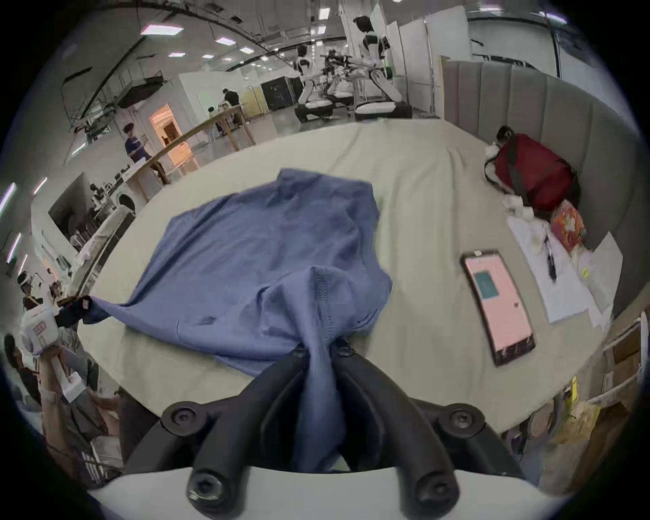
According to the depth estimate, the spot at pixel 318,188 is 37.1 cm from the camera.
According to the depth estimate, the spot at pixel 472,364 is 15.5 cm from the camera.
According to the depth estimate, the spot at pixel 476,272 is 21.7 cm from the camera.
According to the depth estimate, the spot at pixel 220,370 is 21.1 cm from the camera.
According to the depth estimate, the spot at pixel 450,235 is 27.0 cm from the camera.
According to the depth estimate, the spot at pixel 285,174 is 41.6 cm from the camera.
